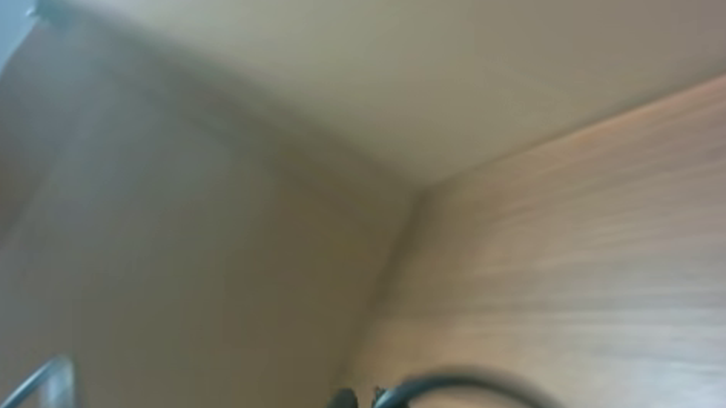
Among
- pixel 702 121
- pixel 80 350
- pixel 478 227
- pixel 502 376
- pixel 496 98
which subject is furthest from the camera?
pixel 80 350

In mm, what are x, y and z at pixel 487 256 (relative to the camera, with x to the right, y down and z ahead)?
(166, 71, 659)

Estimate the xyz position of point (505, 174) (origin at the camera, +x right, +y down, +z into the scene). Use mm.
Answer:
(210, -43, 730)

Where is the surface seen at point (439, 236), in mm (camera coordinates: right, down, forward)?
(127, 55, 820)

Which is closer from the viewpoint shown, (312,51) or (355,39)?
(355,39)

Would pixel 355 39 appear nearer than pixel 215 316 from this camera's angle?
Yes

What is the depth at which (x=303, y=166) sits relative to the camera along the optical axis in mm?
946

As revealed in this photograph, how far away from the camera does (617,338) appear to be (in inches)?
16.05

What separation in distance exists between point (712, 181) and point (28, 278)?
3.016ft

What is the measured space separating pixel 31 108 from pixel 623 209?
89.2 centimetres

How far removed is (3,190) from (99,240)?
0.531ft

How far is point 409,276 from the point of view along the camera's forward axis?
84.3 centimetres

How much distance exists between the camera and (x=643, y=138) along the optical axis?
1.668ft

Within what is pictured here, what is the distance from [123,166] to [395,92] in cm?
48.3

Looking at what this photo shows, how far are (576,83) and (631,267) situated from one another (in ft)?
0.751

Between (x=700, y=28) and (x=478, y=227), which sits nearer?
(x=700, y=28)

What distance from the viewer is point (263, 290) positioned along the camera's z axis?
0.892 m

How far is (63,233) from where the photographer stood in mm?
816

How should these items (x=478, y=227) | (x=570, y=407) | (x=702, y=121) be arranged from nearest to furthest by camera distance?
(x=570, y=407)
(x=702, y=121)
(x=478, y=227)

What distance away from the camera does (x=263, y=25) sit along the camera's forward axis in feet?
2.373

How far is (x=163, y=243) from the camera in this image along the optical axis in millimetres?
856

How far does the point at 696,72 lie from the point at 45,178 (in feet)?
2.997

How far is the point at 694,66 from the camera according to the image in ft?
1.538
